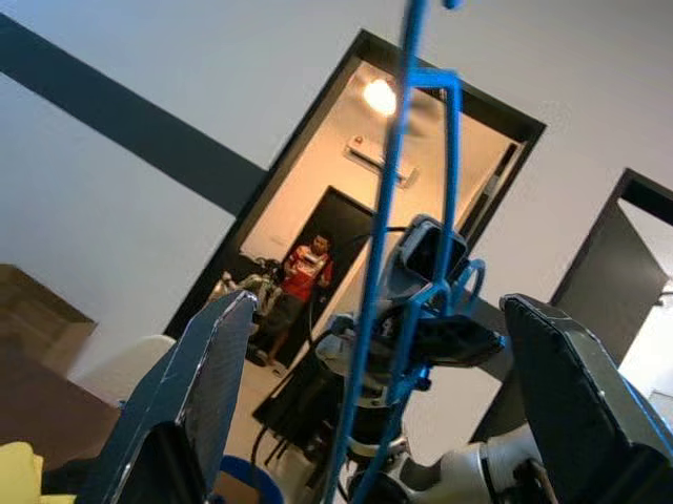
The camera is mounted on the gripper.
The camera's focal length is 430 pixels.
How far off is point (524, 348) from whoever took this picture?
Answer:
Close to 3.8 inches.
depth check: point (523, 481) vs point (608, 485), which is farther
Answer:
I think point (523, 481).
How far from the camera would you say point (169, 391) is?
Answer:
Approximately 2.7 inches.
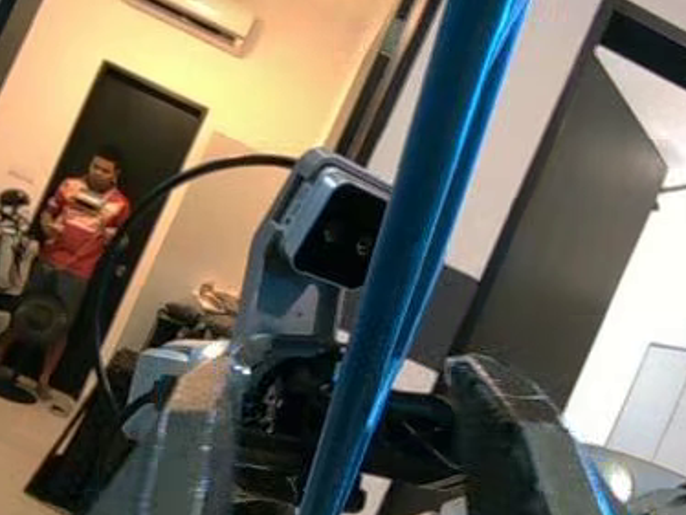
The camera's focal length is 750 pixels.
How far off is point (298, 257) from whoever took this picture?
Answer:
Close to 10.6 inches.
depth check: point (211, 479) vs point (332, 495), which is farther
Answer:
I think point (332, 495).
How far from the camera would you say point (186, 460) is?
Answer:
Approximately 3.0 inches.
